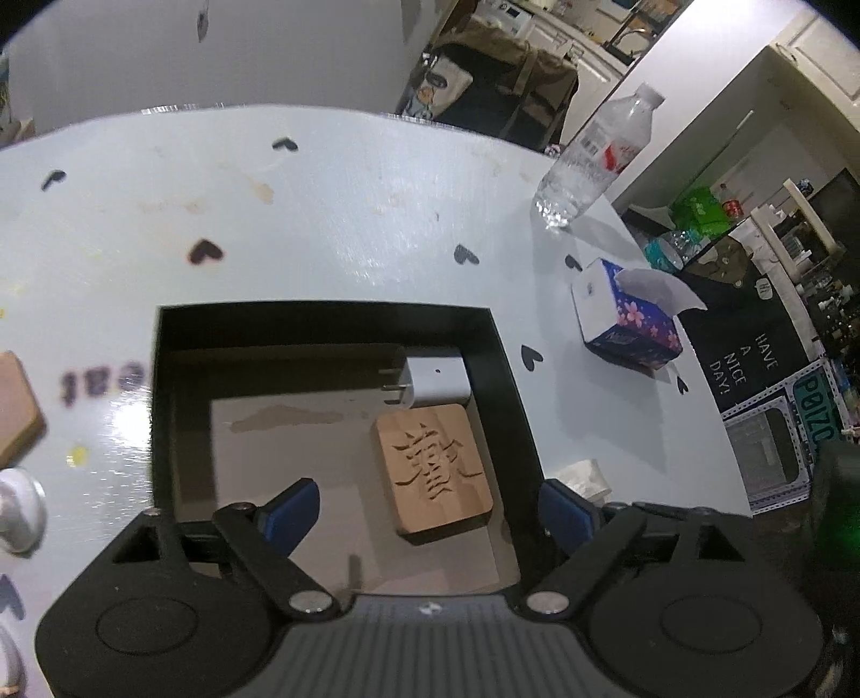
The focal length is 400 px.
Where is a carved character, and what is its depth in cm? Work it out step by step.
Position in the image: (435, 475)
Opposite edges: (420, 407), (448, 524)
Size in pixels = sqrt((448 - 420)**2 + (524 - 407)**2) = 120 px
Physical size ~ 7.4 cm
Distance from the camera = focal length * physical size / size in pixels = 400 * 7.4 / 120 = 24.7 cm
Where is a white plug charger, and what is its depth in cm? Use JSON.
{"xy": [430, 383], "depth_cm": 25.7}
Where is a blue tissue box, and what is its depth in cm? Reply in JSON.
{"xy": [626, 316], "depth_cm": 34.6}
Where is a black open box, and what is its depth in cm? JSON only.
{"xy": [500, 370], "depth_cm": 24.2}
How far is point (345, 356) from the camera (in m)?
0.259
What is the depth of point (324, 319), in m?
0.217
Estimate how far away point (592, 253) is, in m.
0.474
